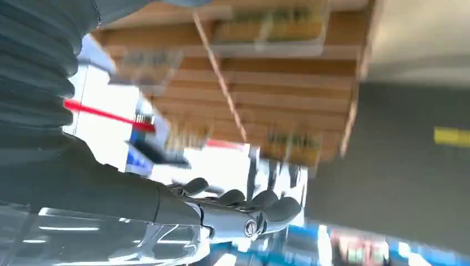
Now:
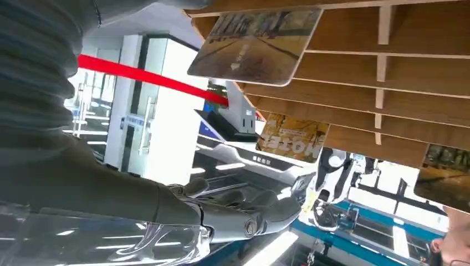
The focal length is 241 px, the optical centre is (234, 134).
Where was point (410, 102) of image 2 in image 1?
[249, 105]
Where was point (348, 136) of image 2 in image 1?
[229, 134]
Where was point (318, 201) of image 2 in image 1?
hidden
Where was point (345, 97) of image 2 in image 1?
[216, 104]
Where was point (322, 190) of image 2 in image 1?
hidden
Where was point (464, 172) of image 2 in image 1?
[282, 145]
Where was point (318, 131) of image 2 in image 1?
[206, 130]
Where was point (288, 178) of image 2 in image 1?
hidden
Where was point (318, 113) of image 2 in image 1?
[205, 117]
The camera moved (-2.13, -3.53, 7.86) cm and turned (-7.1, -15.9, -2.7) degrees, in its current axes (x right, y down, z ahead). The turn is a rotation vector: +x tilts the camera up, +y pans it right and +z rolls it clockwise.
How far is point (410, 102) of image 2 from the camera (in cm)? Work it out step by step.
Match in image 1: (249, 105)
Lens distortion: small
Without the rotation = (249, 105) rotated by (7.1, 15.9, 2.7) degrees = (323, 74)
Shift in x = 323 - 410 = -87 px
Pixels from centre = 323 - 234 = 89 px
Depth = (focal length * move right - pixels from centre * move ahead) / shift = (241 * (-2.13) - 89 * 7.86) / (-87) = (-513.33 - 699.54) / (-87) = -1212.87 / (-87) = 13.9 cm
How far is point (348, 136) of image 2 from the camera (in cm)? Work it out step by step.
Match in image 1: (229, 134)
Lens distortion: small
Without the rotation = (229, 134) rotated by (7.1, 15.9, 2.7) degrees = (298, 105)
Shift in x = 298 - 348 = -50 px
Pixels from centre = 298 - 234 = 64 px
Depth = (focal length * move right - pixels from centre * move ahead) / shift = (241 * (-2.13) - 64 * 7.86) / (-50) = (-513.33 - 503.04) / (-50) = -1016.37 / (-50) = 20.3 cm
